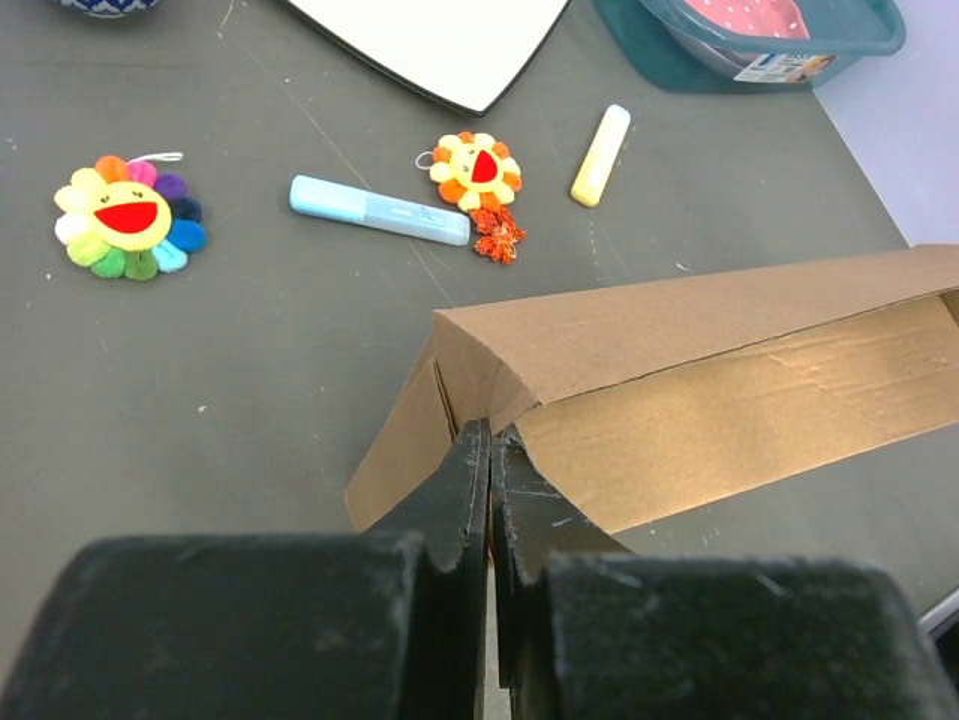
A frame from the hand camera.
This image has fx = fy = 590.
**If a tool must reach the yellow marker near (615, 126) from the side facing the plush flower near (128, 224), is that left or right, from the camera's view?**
Left

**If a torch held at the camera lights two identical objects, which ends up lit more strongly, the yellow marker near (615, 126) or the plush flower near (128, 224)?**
The plush flower

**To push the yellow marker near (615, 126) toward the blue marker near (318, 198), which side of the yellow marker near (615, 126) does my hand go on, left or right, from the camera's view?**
Right

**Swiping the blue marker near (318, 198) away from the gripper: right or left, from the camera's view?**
Left

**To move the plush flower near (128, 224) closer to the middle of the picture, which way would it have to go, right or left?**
Right

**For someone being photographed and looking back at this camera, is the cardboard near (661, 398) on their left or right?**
Left

